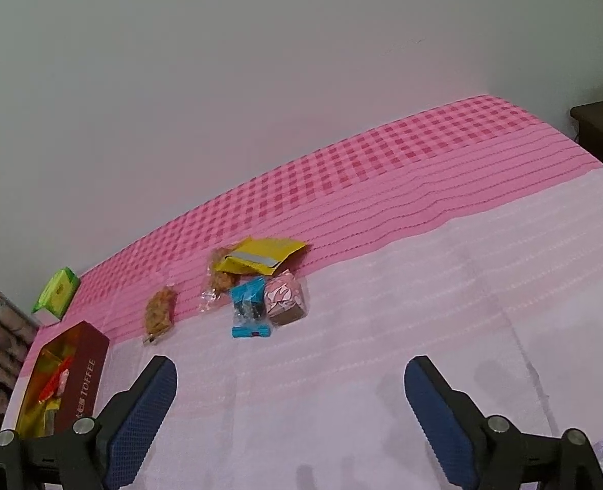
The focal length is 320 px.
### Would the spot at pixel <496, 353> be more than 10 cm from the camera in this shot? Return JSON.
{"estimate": true}

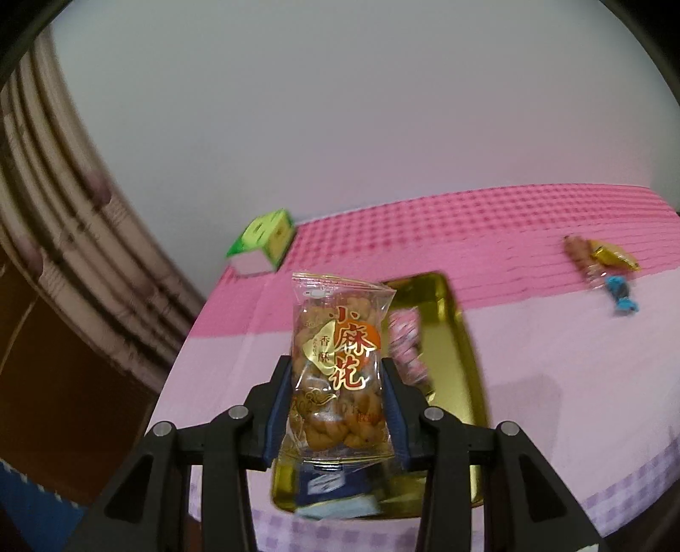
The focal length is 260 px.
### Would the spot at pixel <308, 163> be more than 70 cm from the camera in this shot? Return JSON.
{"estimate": false}

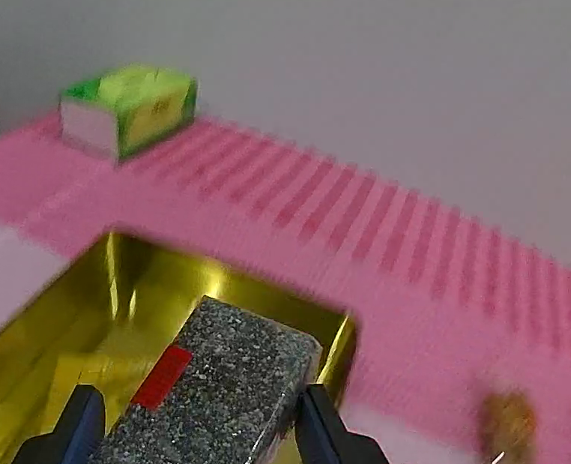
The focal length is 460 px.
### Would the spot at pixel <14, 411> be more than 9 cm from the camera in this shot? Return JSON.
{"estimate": true}

